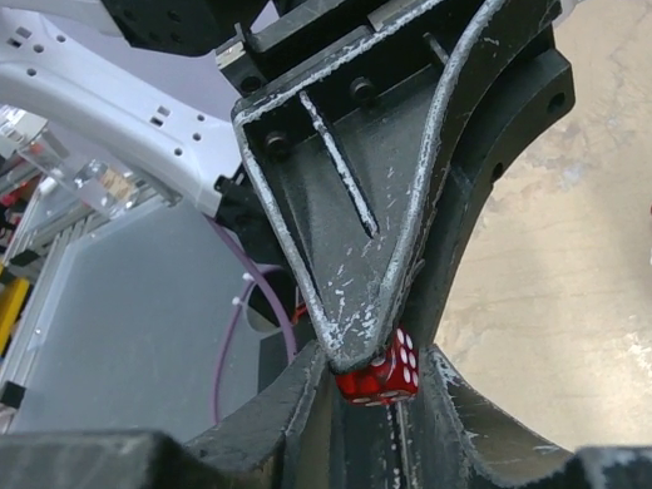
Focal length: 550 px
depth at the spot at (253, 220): 42.1 centimetres
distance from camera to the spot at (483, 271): 43.6 centimetres
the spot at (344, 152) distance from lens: 15.6 centimetres
